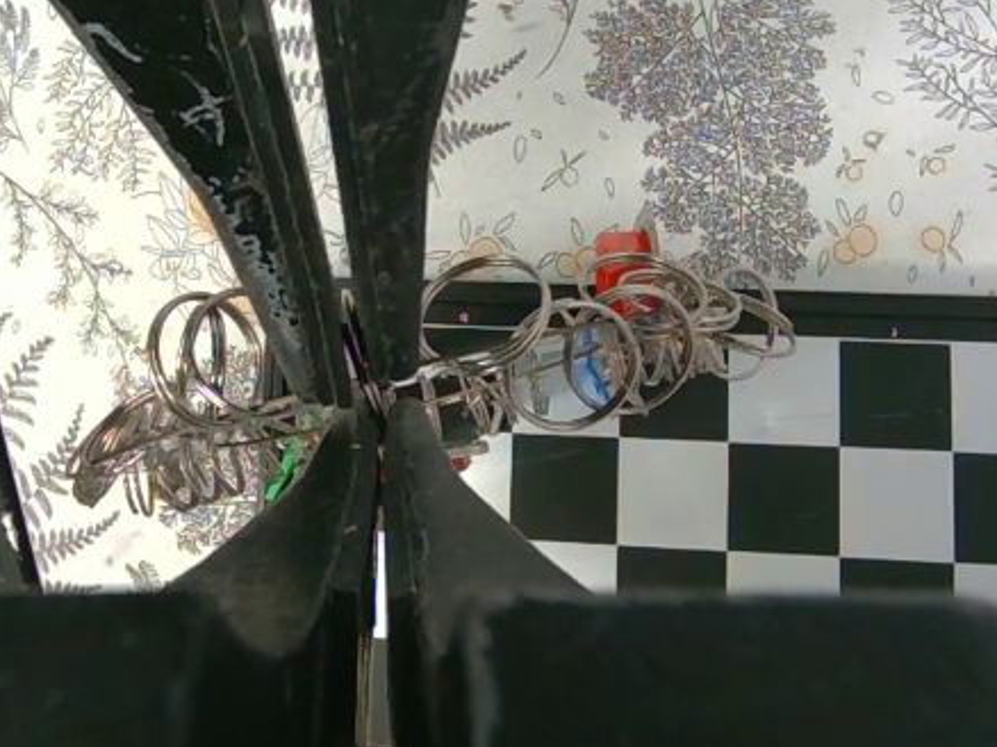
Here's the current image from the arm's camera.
The remaining forward travel before the fingers are even with the chessboard located at [984, 447] is 8 centimetres.
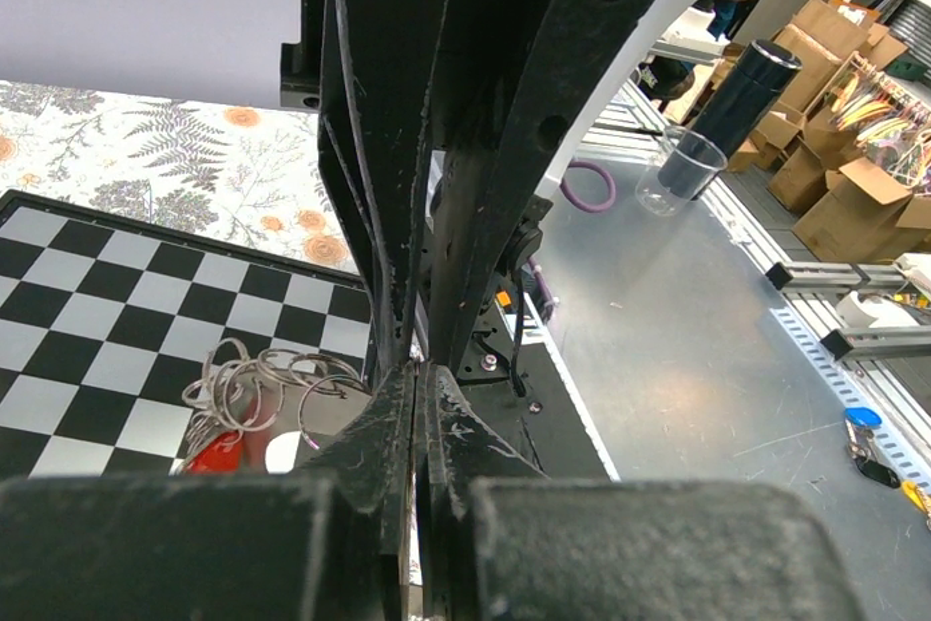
The remaining forward travel before the fingers are even with the chessboard located at [32, 360] is 13 centimetres.
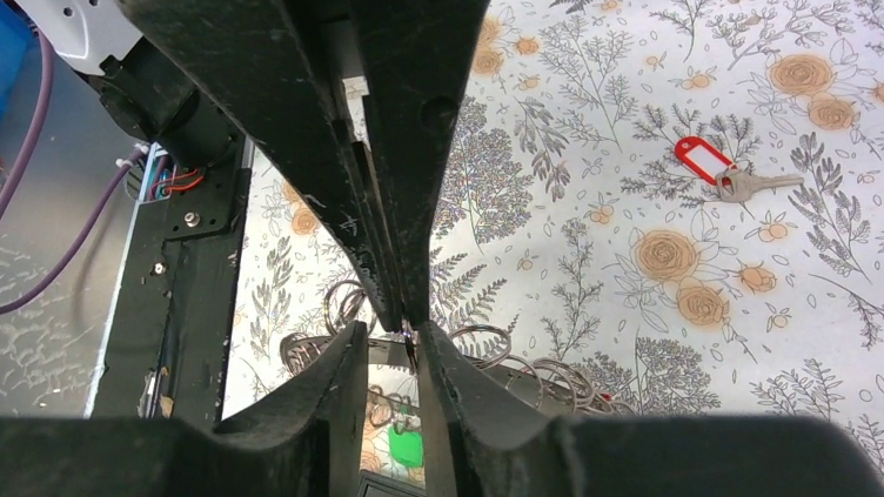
The remaining forward travel before the fingers are even with the green tag located at [404, 442] is 5 centimetres.
